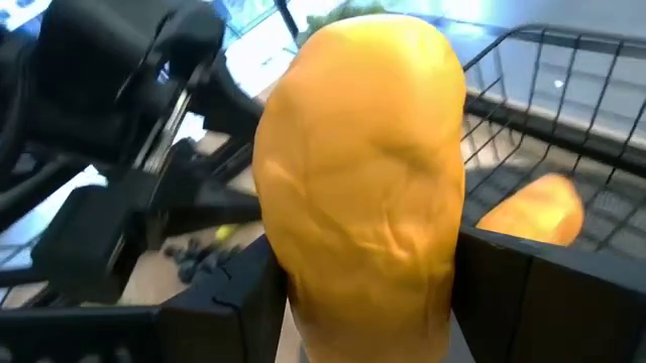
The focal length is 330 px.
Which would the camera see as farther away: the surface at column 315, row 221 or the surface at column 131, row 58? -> The farther one is the surface at column 131, row 58.
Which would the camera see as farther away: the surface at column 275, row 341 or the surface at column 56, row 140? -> The farther one is the surface at column 56, row 140.
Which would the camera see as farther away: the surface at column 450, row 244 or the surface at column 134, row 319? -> The farther one is the surface at column 450, row 244.
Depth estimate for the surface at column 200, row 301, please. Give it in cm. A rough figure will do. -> 6 cm or so.
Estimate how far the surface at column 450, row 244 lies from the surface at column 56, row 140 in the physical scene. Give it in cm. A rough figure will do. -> About 21 cm.
